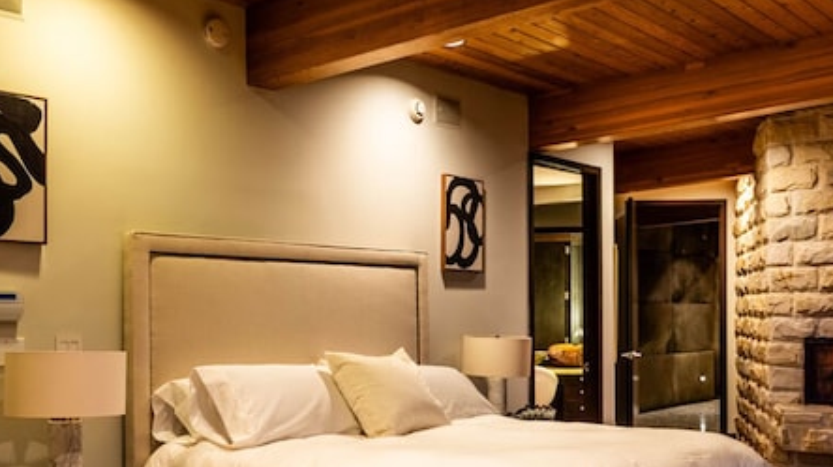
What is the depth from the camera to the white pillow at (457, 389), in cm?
454.7
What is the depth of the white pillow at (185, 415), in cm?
377.1
